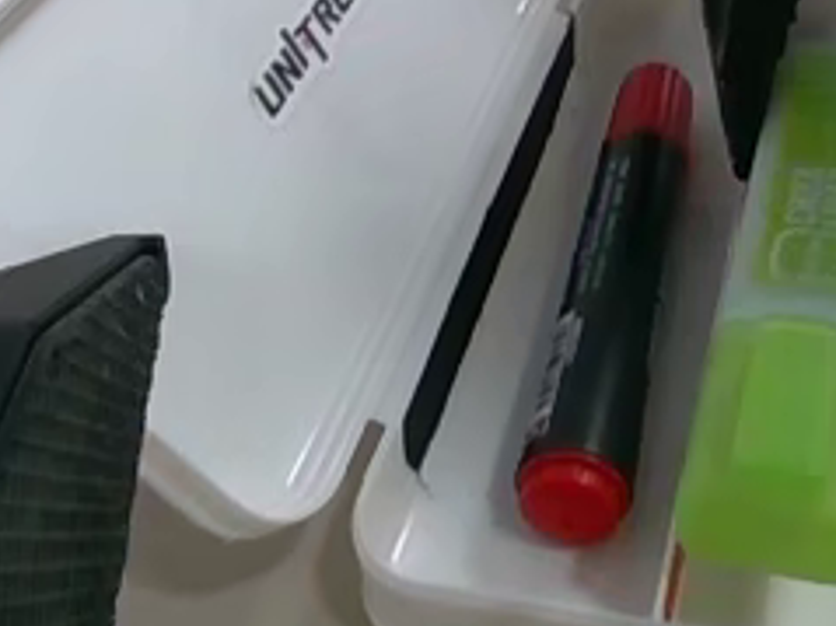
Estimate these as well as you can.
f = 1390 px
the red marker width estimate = 16 mm
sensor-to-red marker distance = 247 mm
